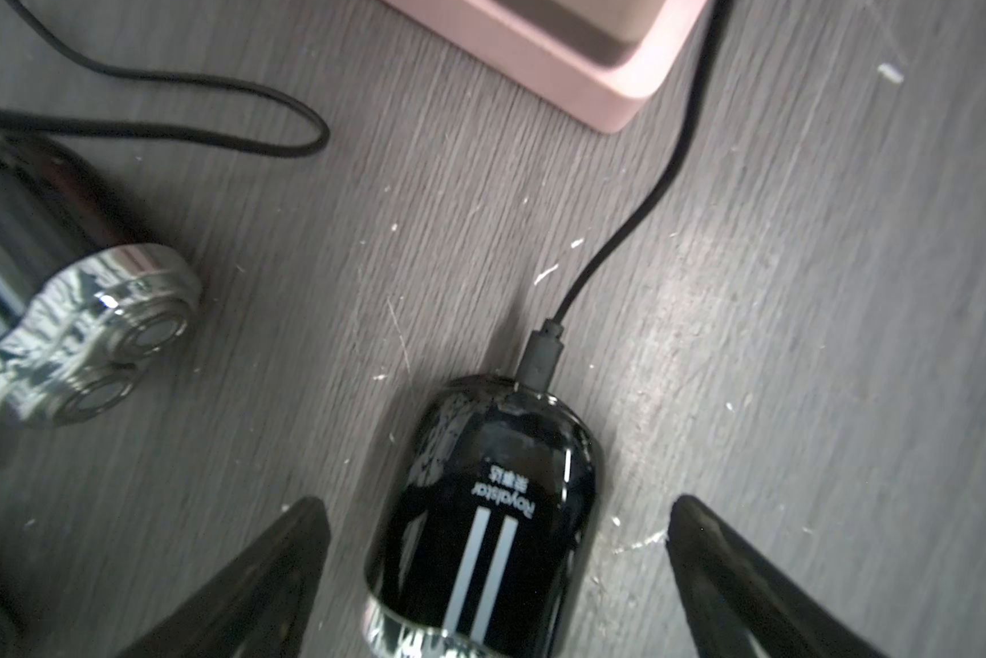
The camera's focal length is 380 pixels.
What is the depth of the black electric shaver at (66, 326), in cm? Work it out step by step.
Actual size: about 6.9 cm
Edges: (66, 149), (66, 423)
Apparent size = 423 - 149 = 274 px
Distance = focal length * actual size / apparent size = 380 * 6.9 / 274 = 9.6 cm
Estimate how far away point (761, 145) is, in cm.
12.3
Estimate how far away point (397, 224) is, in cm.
12.3
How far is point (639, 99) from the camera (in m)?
0.101
